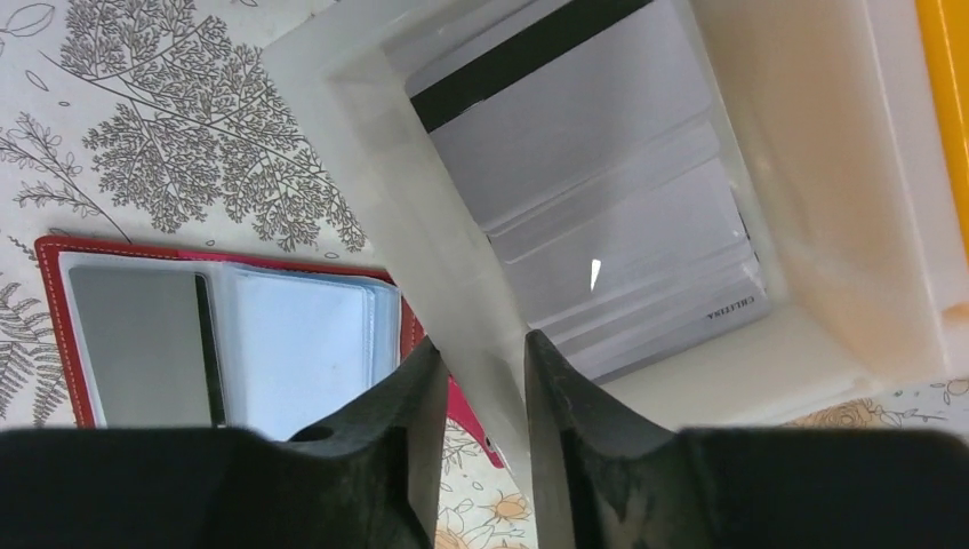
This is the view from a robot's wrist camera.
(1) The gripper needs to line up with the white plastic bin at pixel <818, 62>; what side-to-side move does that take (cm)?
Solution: right: 9 cm
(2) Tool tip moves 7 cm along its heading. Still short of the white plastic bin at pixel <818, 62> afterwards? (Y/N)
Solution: N
